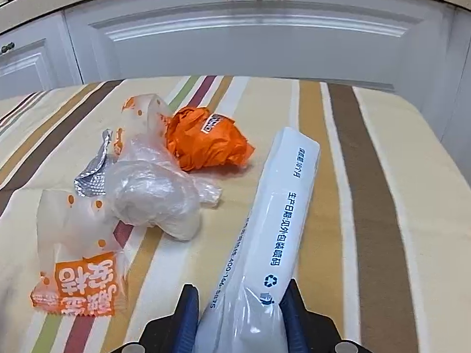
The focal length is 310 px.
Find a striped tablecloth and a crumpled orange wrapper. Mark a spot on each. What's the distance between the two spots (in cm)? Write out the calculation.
Striped tablecloth: at (374, 191), depth ≈ 18.7 cm
Crumpled orange wrapper: at (210, 139), depth ≈ 18.3 cm
Offset in the image plane ≈ 11.1 cm
Depth offset = 18.7 − 18.3 = 0.4 cm
Distance = √(offset in the image plane² + depth offset²) = √(11.1² + 0.4²) = 11.1 cm
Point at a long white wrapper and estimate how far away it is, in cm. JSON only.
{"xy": [274, 231], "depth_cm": 12.3}
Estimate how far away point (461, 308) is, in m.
0.124
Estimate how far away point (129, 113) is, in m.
0.217
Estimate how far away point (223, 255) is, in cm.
15.9
